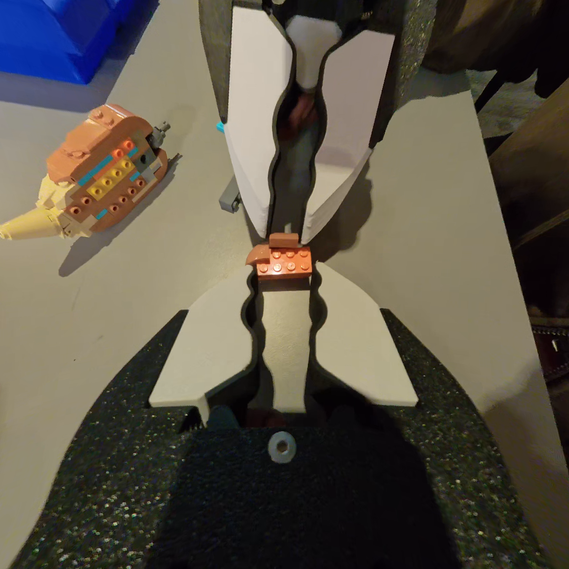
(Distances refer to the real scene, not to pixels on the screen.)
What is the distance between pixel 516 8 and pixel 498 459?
301 mm

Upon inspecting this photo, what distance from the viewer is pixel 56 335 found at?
14.1 centimetres

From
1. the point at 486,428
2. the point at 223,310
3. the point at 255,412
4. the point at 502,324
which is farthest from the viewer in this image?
the point at 502,324

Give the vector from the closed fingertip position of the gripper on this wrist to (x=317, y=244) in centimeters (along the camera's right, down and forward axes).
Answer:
(2.4, -1.9, 2.4)

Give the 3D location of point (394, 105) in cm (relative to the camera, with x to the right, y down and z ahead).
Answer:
(4.8, -7.9, 10.5)

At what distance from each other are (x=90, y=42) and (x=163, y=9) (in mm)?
112

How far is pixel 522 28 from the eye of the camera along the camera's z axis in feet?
0.624

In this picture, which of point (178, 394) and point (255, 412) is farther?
point (255, 412)

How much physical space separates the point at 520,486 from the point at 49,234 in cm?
29.3

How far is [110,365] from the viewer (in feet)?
0.451

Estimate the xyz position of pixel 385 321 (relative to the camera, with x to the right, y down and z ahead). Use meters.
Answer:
(0.037, 0.014, 0.087)

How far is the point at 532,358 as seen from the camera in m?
0.150

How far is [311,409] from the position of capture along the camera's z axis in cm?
13.6

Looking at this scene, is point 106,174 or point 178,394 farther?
point 106,174

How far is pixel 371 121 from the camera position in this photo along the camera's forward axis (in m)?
0.107

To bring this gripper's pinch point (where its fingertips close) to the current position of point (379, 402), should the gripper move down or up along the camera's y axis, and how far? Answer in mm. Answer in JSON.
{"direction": "down", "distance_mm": 40}

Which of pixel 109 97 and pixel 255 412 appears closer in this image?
pixel 255 412

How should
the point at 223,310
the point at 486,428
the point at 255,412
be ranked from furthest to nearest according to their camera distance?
the point at 255,412 → the point at 223,310 → the point at 486,428

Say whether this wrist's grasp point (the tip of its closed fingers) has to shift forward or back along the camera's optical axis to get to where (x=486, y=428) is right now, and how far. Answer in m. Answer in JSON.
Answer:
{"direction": "back", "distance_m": 0.088}

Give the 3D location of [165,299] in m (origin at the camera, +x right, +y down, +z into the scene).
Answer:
(-0.075, 0.010, 0.151)

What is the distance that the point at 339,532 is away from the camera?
0.129ft

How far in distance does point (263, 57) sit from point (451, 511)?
15.3cm

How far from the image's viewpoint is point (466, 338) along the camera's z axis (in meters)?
0.152

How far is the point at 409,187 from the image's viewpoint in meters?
0.188

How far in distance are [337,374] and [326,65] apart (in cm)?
12.3

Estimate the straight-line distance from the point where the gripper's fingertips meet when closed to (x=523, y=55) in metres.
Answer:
0.291

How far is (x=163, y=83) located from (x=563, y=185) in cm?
31.2
